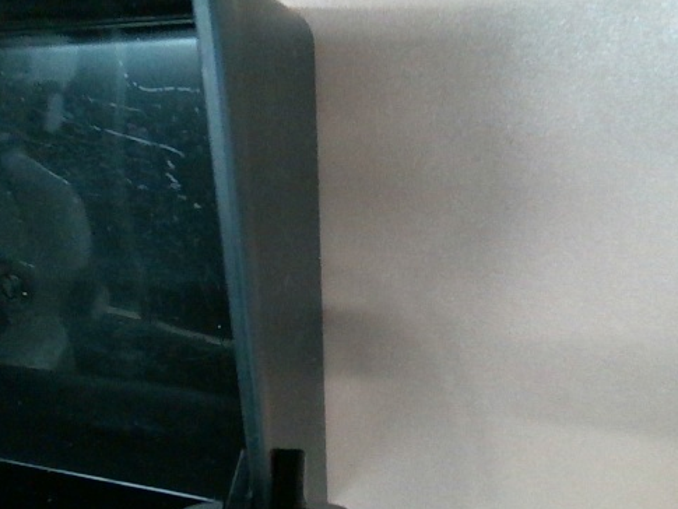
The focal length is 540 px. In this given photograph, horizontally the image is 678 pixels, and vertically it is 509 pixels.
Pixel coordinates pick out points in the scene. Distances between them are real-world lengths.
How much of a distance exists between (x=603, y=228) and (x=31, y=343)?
241 mm

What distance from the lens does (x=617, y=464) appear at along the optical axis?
0.695ft

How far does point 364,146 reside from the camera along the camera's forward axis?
7.57 inches

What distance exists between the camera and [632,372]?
0.651ft

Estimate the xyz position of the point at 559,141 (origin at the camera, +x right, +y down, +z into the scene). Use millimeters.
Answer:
(70, -36, 179)

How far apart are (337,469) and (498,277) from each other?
0.378ft

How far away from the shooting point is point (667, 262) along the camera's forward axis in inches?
7.23

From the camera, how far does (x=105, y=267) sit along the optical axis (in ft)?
0.709

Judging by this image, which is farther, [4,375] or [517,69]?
[4,375]

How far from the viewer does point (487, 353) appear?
0.208 meters

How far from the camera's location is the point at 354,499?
24.5 centimetres

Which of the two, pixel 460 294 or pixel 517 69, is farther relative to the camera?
pixel 460 294

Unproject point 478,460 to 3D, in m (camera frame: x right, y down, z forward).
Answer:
(0.058, 0.086, 0.225)

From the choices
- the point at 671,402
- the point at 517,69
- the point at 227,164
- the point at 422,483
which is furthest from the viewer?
the point at 422,483

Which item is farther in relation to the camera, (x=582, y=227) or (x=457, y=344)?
(x=457, y=344)

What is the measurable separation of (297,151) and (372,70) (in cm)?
5.3

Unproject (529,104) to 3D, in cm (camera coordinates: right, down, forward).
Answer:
(6.0, -4.7, 17.7)

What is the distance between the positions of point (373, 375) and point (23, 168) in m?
0.162

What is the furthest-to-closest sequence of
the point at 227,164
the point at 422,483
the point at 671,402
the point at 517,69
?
the point at 422,483
the point at 671,402
the point at 517,69
the point at 227,164

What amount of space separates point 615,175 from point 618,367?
70 mm

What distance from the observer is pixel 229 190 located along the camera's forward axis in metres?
0.098

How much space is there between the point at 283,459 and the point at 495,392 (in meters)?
0.103

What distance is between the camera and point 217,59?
9.0cm
